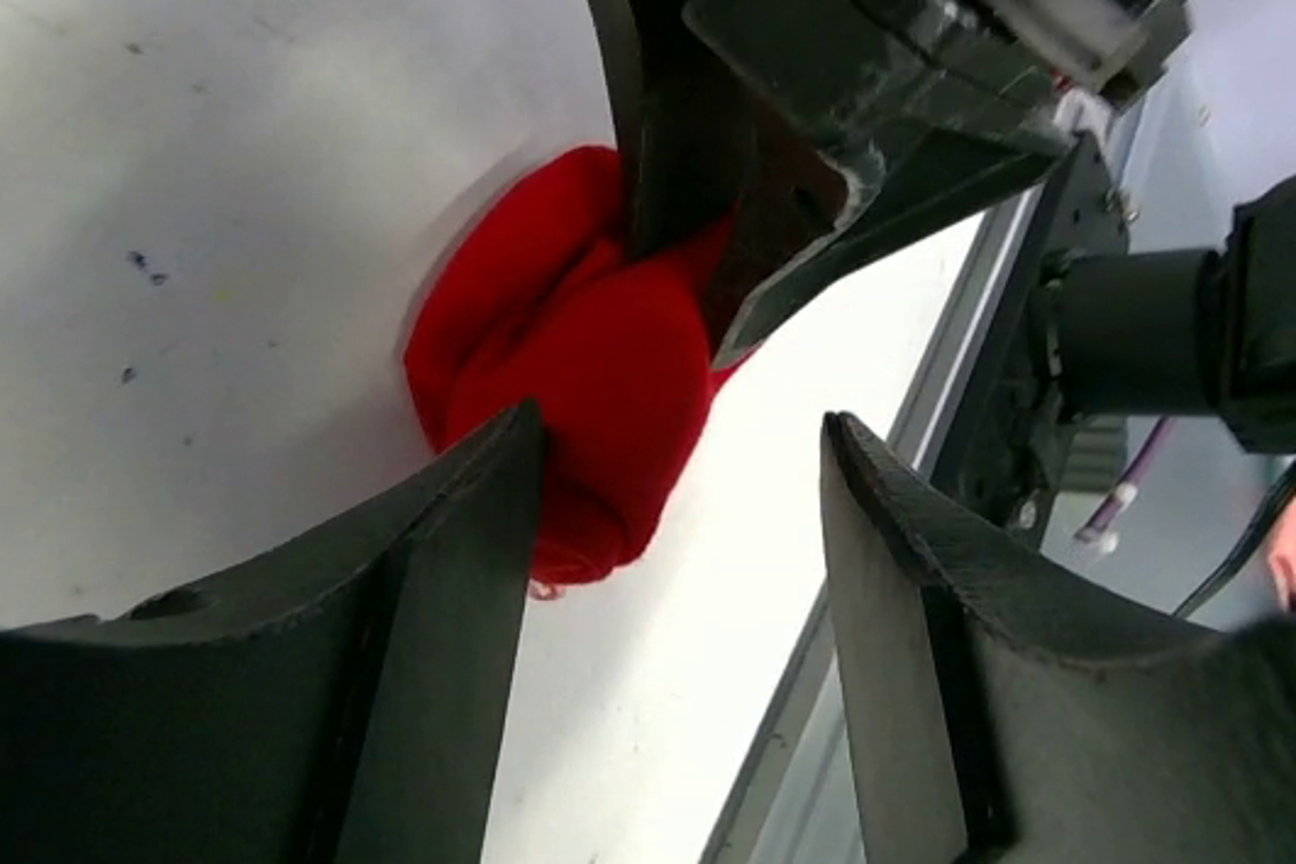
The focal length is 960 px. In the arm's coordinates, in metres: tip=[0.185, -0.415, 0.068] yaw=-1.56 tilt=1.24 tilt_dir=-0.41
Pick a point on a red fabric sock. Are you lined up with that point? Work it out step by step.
Red fabric sock: at (543, 316)
Going straight down, the gripper lands at: (612, 431)
Error right in the image ~ 0.003 m
Error up in the image ~ 0.022 m
Image right, in the arm's axes = (cos(yaw), sin(yaw)) = (cos(-1.56), sin(-1.56)) = (0.011, -1.000)
Image up, in the arm's axes = (-sin(yaw), cos(yaw)) = (1.000, 0.011)
Move = error right * image right + error up * image up = 0.003 * (0.011, -1.000) + 0.022 * (1.000, 0.011) = (0.022, -0.003) m
Target = tip + move = (0.185, -0.415) + (0.022, -0.003) = (0.207, -0.418) m
Distance to move = sqrt(0.022**2 + (-0.003)**2) = 0.022 m
Lined up (within 0.02 m)? 0.022 >= 0.02, so no
